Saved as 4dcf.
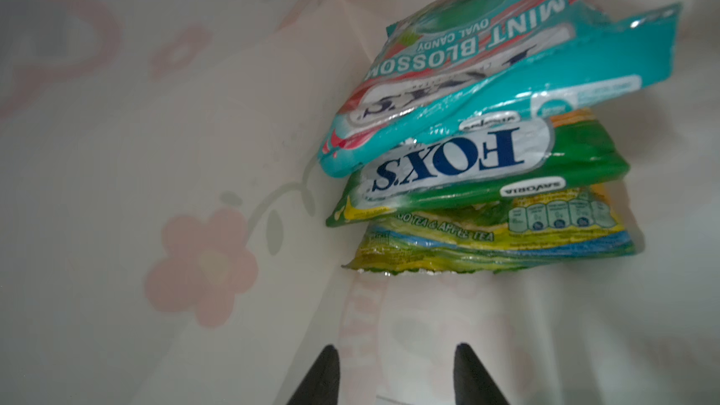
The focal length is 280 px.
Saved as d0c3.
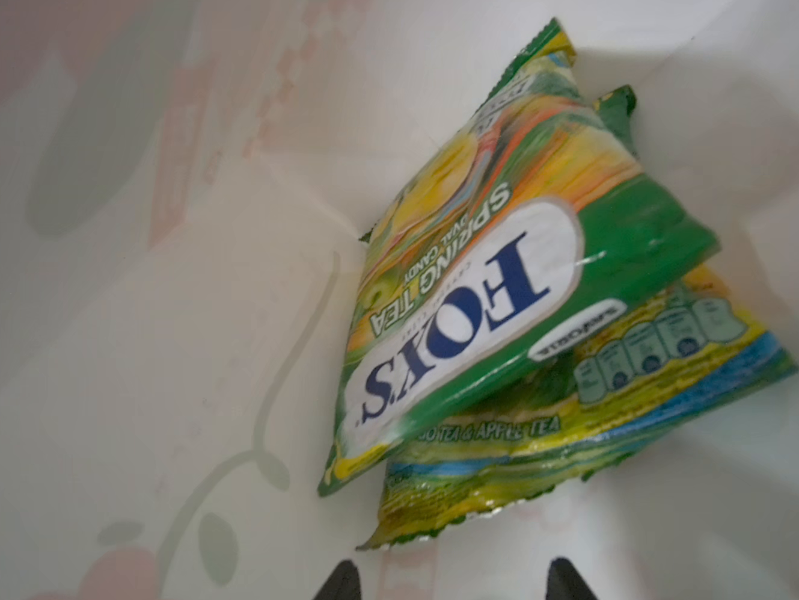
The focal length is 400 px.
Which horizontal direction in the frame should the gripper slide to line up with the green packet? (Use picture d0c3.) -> Right.
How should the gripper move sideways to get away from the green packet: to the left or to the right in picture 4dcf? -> Left.
